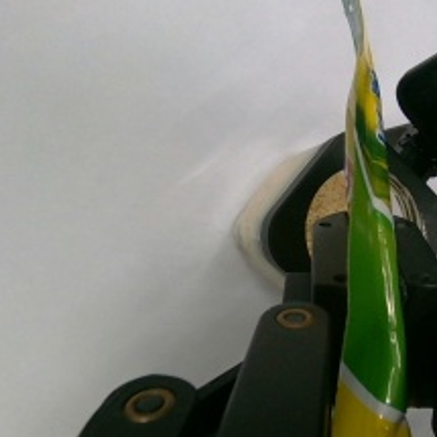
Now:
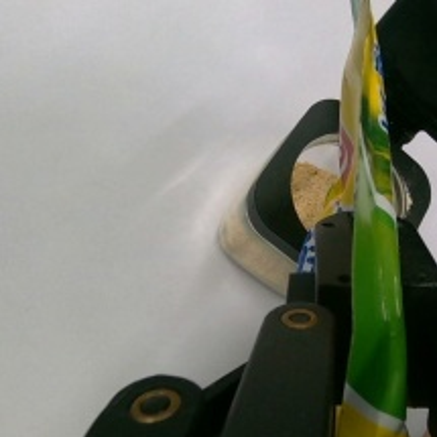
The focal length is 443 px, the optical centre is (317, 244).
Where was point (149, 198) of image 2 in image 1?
[169, 188]
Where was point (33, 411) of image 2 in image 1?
[55, 383]
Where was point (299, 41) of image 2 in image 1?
[340, 19]
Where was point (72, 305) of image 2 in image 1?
[91, 291]
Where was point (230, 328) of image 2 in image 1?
[238, 319]
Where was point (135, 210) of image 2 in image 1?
[154, 200]
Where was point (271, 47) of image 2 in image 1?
[308, 26]
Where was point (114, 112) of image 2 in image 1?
[138, 96]
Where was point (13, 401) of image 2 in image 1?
[37, 373]
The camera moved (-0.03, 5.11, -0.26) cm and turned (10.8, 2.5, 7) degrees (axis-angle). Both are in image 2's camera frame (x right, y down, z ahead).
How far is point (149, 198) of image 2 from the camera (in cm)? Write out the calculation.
In image 1: (169, 188)
Lens distortion: small
Without the rotation = (169, 188) rotated by (-10.8, -2.5, -7) degrees = (147, 291)
Disparity in y = 291 - 198 = 93 px
Pixels from centre = 291 - 244 = 47 px
Depth = (focal length * move down - pixels from centre * move ahead) / disparity = (443 * 5.11 - 47 * (-0.26)) / 93 = (2263.73 - (-12.22)) / 93 = 2275.95 / 93 = 24.5 cm
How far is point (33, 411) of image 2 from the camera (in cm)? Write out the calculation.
In image 1: (55, 383)
Lens distortion: small
Without the rotation = (55, 383) rotated by (-10.8, -2.5, -7) degrees = (29, 525)
Disparity in y = 525 - 411 = 114 px
Pixels from centre = 525 - 244 = 281 px
Depth = (focal length * move down - pixels from centre * move ahead) / disparity = (443 * 5.11 - 281 * (-0.26)) / 114 = (2263.73 - (-73.06)) / 114 = 2336.79 / 114 = 20.5 cm
